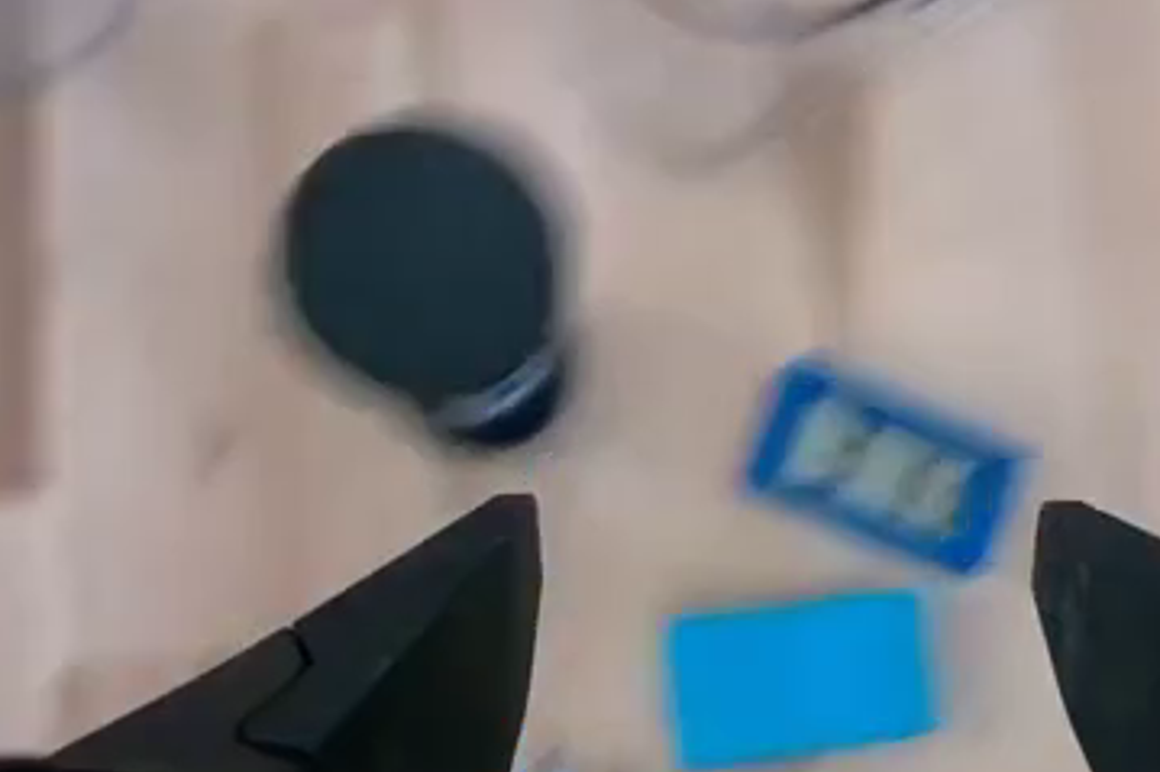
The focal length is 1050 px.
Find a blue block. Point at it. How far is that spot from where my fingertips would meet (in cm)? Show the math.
Where the fingertips would meet: pixel (785, 558), depth ~ 11.0 cm
Blue block: pixel (799, 676), depth ~ 24.4 cm
Ahead = object depth - fingertip depth = 24.4 - 11.0 = 13.4 cm
Right of the fingertips ~ 1.6 cm
Down from the fingertips ~ 5.1 cm
Distance = sqrt(ahead**2 + right**2 + down**2) = sqrt(13.4**2 + 1.6**2 + 5.1**2) = 14.4 cm
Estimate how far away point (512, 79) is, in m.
0.269
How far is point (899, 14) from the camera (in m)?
0.285
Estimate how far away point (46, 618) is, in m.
0.239
